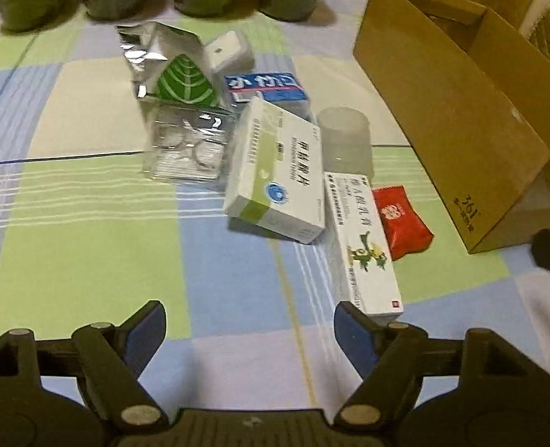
Prompt: How far is point [305, 31] from where the picture was taken? Roughly is fine.
Response: 51 centimeters, roughly.

Prompt: Checking: how far is point [181, 190] from my camera right now? Roughly is fine.
Response: Looks like 30 centimeters.

Prompt: How much farther into the scene does point [483, 130] lie than point [84, 348]? Roughly is fine.
Response: About 20 centimeters.

Prompt: Say the depth of point [280, 249]. Roughly is fine.
Response: Somewhere near 29 centimeters.

Prompt: the camera and point [142, 403] less than 11 centimeters apart?
Response: Yes.

Prompt: Please report the distance between the lens and point [288, 314]. Roughly is fine.
Response: I'd estimate 26 centimeters.

Prompt: Point [483, 130] to point [280, 249], how far? Roughly is fine.
Response: I'd say 20 centimeters.

